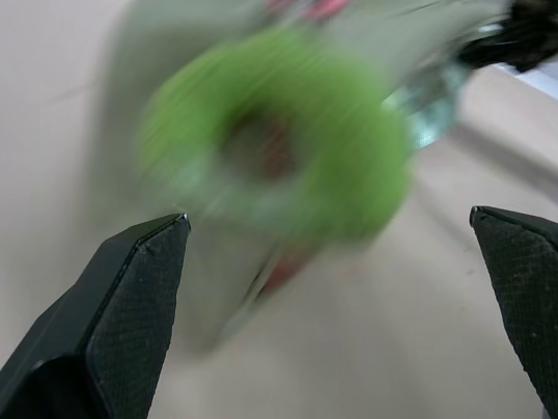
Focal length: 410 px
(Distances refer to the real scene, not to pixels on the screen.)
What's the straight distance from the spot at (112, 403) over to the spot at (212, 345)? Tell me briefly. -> About 0.140 m, straight-line.
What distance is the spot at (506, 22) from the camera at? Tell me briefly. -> Maybe 0.293 m.
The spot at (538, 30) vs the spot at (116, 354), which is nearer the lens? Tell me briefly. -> That would be the spot at (116, 354).
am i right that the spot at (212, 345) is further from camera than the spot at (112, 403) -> Yes.
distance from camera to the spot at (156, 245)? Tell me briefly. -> 0.082 m or so.
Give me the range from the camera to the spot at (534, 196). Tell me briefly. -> Approximately 0.375 m.
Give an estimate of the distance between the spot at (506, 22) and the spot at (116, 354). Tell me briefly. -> It's about 0.342 m.
